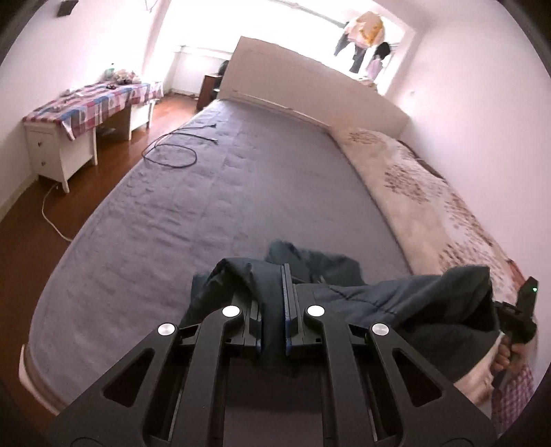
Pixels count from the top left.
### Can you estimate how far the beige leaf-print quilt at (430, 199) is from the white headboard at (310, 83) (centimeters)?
134.5

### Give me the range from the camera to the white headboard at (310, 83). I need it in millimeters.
1506

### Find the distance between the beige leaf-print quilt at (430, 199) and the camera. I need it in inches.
33.9

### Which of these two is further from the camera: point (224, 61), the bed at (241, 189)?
point (224, 61)

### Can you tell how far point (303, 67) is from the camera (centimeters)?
141.5

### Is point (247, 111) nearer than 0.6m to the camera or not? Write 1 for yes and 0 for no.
0

